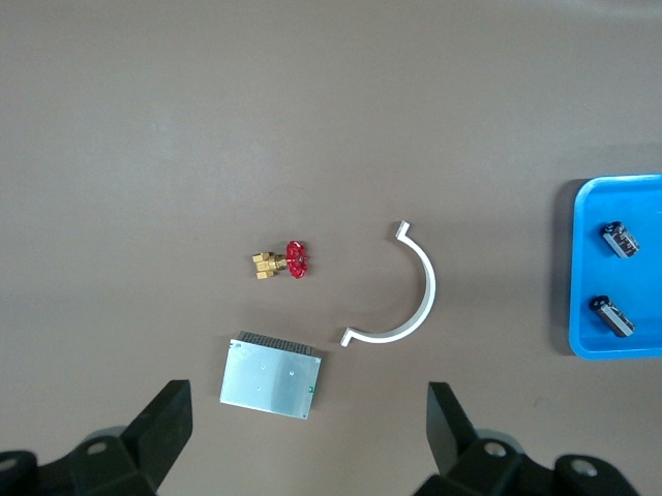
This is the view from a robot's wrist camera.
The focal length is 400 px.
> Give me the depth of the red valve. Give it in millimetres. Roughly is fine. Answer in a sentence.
The camera sees the red valve at a depth of 541 millimetres.
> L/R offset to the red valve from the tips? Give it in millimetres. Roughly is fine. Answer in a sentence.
Relative to the jaws, the side-to-side position of the red valve is 43 millimetres left.
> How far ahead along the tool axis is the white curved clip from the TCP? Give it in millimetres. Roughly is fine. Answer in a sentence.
The approach-axis offset between the TCP and the white curved clip is 403 millimetres.
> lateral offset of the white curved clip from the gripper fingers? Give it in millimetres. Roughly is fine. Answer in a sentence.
The left-right offset of the white curved clip with respect to the end effector is 121 millimetres right.
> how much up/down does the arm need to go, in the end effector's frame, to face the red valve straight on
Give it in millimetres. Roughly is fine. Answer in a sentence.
On the wrist cam picture, the red valve is away from where the fingers aim, vertically, by 25 millimetres up.
